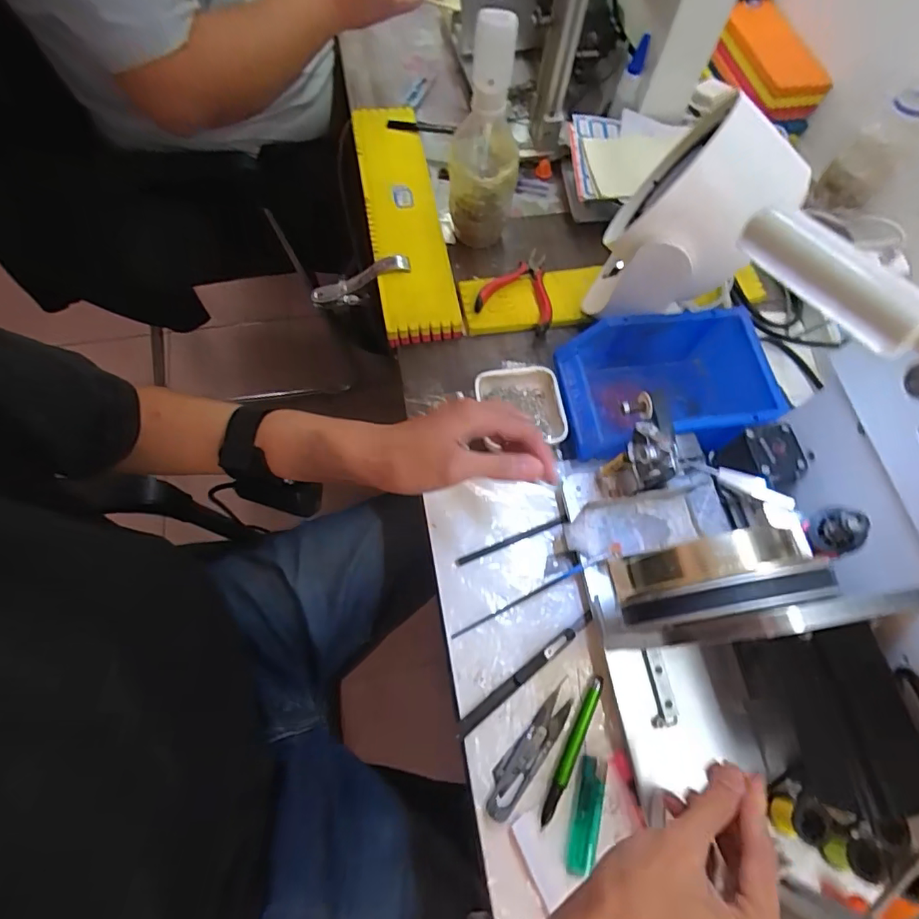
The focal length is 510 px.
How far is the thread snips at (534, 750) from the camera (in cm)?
39.9
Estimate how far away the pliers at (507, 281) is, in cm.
56.2
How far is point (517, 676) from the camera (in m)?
0.416
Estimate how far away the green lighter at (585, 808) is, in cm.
38.6
